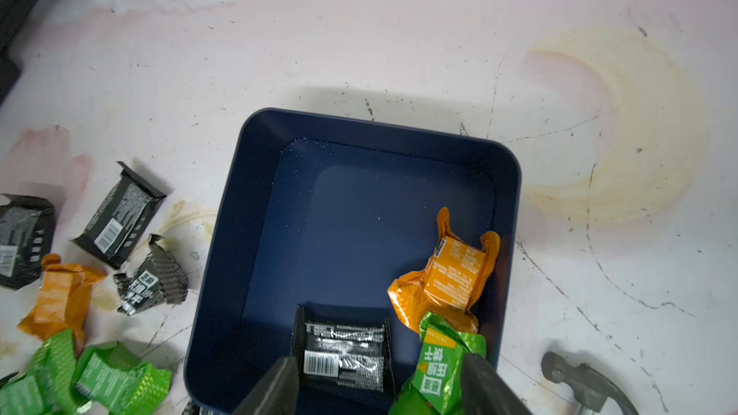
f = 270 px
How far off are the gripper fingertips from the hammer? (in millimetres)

173

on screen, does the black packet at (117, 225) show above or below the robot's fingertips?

above

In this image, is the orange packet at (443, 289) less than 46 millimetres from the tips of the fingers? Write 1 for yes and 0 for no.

0

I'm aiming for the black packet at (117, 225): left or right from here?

left

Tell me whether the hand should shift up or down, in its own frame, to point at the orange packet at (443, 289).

down

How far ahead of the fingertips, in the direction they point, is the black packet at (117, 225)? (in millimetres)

149

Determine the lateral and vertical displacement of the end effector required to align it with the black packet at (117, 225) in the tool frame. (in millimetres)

232 left, then 29 down

